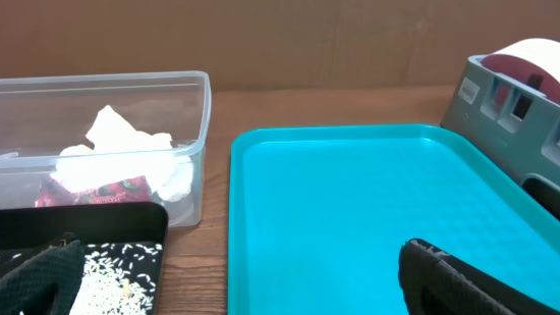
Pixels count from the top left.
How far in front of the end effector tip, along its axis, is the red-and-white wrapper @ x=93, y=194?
About 16.1 centimetres.

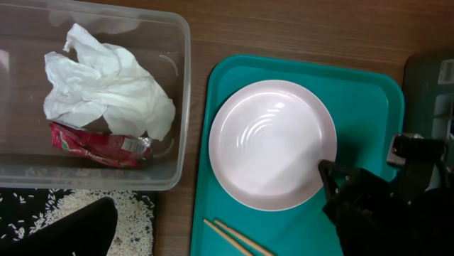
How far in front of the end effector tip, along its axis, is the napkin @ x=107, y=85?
About 21.5 centimetres.

